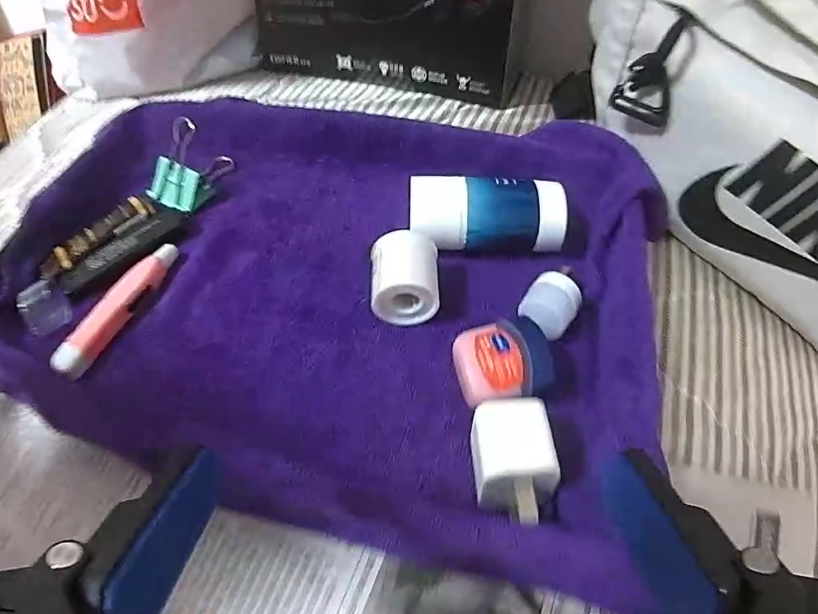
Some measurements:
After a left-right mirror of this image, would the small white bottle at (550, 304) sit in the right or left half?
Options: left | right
left

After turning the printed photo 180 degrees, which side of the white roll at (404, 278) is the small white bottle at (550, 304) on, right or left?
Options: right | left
left

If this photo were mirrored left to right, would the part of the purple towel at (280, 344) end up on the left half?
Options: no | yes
no

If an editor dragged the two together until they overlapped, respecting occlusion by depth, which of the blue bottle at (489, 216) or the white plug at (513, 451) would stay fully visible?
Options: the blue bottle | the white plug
the white plug

